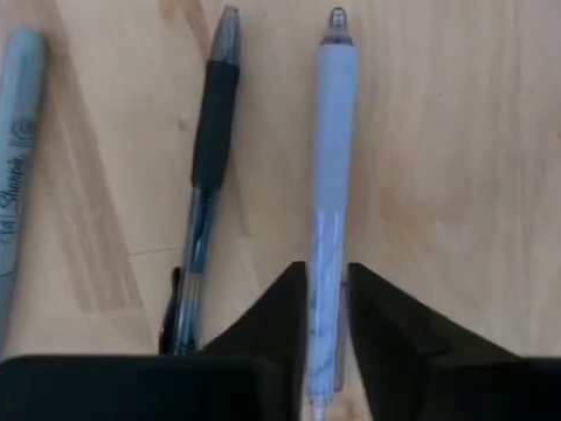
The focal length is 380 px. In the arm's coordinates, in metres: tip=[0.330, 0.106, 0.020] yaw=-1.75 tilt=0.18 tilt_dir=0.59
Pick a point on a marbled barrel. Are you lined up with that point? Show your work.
Marbled barrel: pixel (324, 306)
Going straight down, the gripper lands at: (325, 265)
Gap right in the picture ≈ 0.000 m
Gap up in the picture ≈ -0.012 m
Picture right, in the arm's axes = (cos(yaw), sin(yaw)) = (cos(-1.75), sin(-1.75)) = (-0.178, -0.984)
Picture up, in the arm's axes = (-sin(yaw), cos(yaw)) = (0.984, -0.178)
Move = gap right · picture right + gap up · picture up = 0.000 · (-0.178, -0.984) + (-0.012) · (0.984, -0.178) = (-0.012, 0.002) m
New position = tip + move = (0.330, 0.106) + (-0.012, 0.002) = (0.318, 0.108) m
Length of the move = √((-0.012)² + 0.002²) = 0.012 m
Lined up (within 0.02 m)? 0.012 < 0.02, so yes
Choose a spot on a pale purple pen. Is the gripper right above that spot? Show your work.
Pale purple pen: pixel (334, 176)
Going straight down, the gripper lands at: (325, 265)
Gap right in the picture ≈ 0.002 m
Gap up in the picture ≈ 0.028 m
Picture right, in the arm's axes = (cos(yaw), sin(yaw)) = (cos(-1.75), sin(-1.75)) = (-0.178, -0.984)
Picture up, in the arm's axes = (-sin(yaw), cos(yaw)) = (0.984, -0.178)
Move = gap right · picture right + gap up · picture up = 0.002 · (-0.178, -0.984) + 0.028 · (0.984, -0.178) = (0.027, -0.007) m
New position = tip + move = (0.330, 0.106) + (0.027, -0.007) = (0.357, 0.099) m
Length of the move = √(0.027² + (-0.007)²) = 0.028 m
Lined up (within 0.02 m)? 0.028 ≥ 0.02, so no
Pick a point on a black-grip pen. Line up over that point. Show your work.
Black-grip pen: pixel (209, 152)
Going straight down, the gripper lands at: (325, 265)
Gap right in the picture ≈ -0.039 m
Gap up in the picture ≈ 0.034 m
Picture right, in the arm's axes = (cos(yaw), sin(yaw)) = (cos(-1.75), sin(-1.75)) = (-0.178, -0.984)
Picture up, in the arm's axes = (-sin(yaw), cos(yaw)) = (0.984, -0.178)
Move = gap right · picture right + gap up · picture up = -0.039 · (-0.178, -0.984) + 0.034 · (0.984, -0.178) = (0.040, 0.032) m
New position = tip + move = (0.330, 0.106) + (0.040, 0.032) = (0.370, 0.138) m
Length of the move = √(0.040² + 0.032²) = 0.051 m
Already lined up (within 0.02 m)? 0.051 ≥ 0.02, so no
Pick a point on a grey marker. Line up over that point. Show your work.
Grey marker: pixel (7, 200)
Going straight down, the gripper lands at: (325, 265)
Gap right in the picture ≈ -0.111 m
Gap up in the picture ≈ 0.018 m
Picture right, in the arm's axes = (cos(yaw), sin(yaw)) = (cos(-1.75), sin(-1.75)) = (-0.178, -0.984)
Picture up, in the arm's axes = (-sin(yaw), cos(yaw)) = (0.984, -0.178)
Move = gap right · picture right + gap up · picture up = -0.111 · (-0.178, -0.984) + 0.018 · (0.984, -0.178) = (0.037, 0.106) m
New position = tip + move = (0.330, 0.106) + (0.037, 0.106) = (0.367, 0.212) m
Length of the move = √(0.037² + 0.106²) = 0.112 m
Already lined up (within 0.02 m)? 0.112 ≥ 0.02, so no
